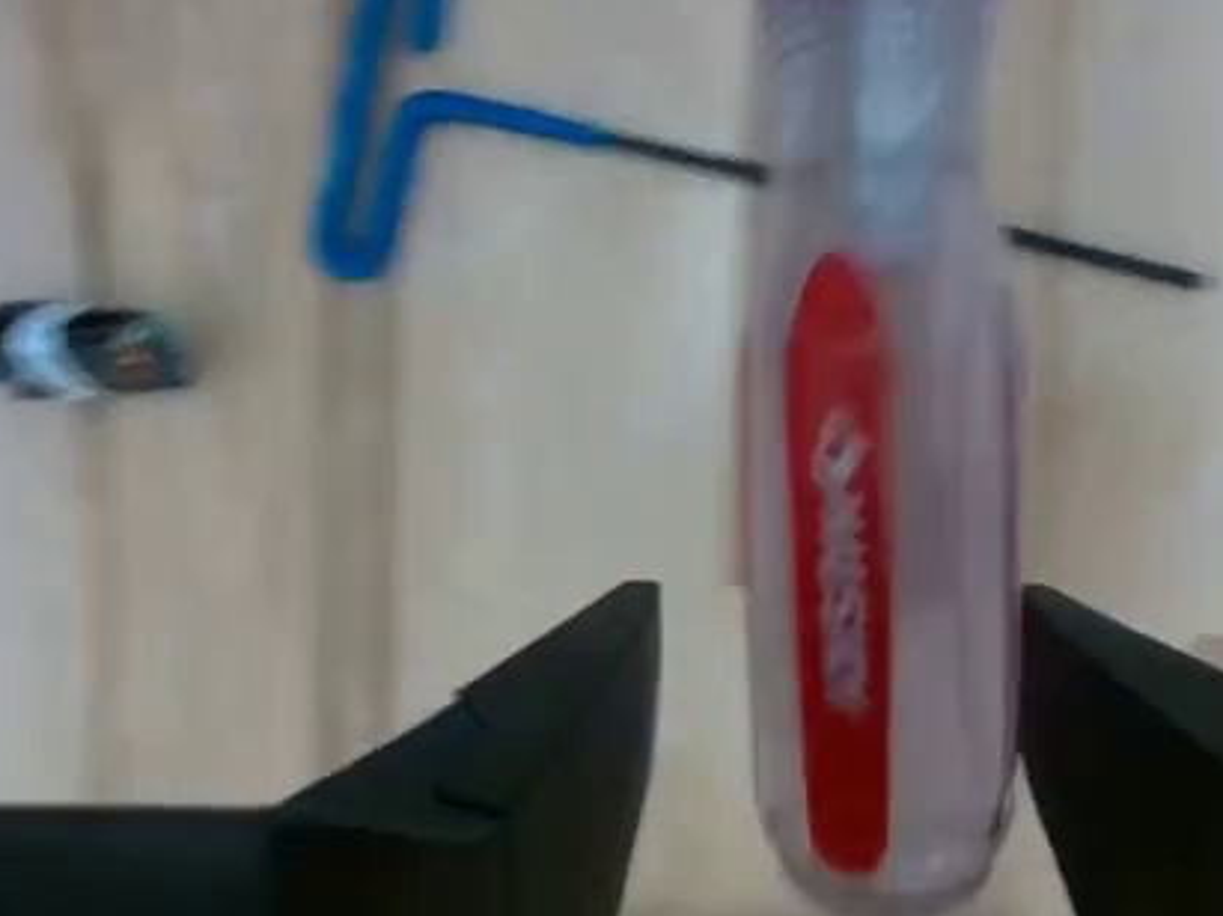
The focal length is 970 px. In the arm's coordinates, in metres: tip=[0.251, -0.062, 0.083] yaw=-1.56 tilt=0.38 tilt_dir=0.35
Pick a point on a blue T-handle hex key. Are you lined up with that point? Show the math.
Blue T-handle hex key: at (480, 111)
Where the gripper would land: (852, 564)
Offset right in the picture ≈ -0.073 m
Offset up in the picture ≈ 0.091 m
Picture right, in the arm's axes = (cos(yaw), sin(yaw)) = (cos(-1.56), sin(-1.56)) = (0.011, -1.000)
Picture up, in the arm's axes = (-sin(yaw), cos(yaw)) = (1.000, 0.011)
Move = offset right × picture right + offset up × picture up = -0.073 × (0.011, -1.000) + 0.091 × (1.000, 0.011) = (0.090, 0.074) m
Target = tip + move = (0.251, -0.062) + (0.090, 0.074) = (0.341, 0.012) m
Length of the move = √(0.090² + 0.074²) = 0.117 m
Lined up (within 0.02 m)? 0.117 ≥ 0.02, so no
